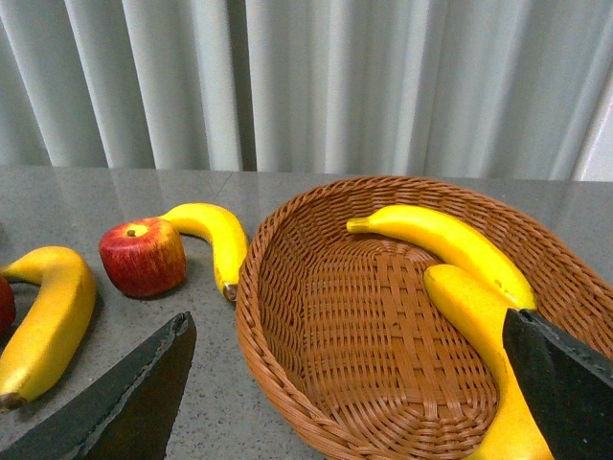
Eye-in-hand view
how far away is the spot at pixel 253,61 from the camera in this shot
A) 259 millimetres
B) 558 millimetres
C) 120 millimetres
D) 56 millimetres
B) 558 millimetres
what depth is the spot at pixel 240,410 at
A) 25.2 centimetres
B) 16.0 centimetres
A) 25.2 centimetres
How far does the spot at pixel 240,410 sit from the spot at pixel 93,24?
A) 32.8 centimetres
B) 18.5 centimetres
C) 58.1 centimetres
C) 58.1 centimetres
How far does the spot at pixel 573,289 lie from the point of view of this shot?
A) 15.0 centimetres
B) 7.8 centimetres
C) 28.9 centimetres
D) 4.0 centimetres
C) 28.9 centimetres
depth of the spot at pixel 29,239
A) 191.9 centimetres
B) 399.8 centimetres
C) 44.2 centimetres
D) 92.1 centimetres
C) 44.2 centimetres
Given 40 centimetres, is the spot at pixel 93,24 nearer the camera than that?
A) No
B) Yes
A) No
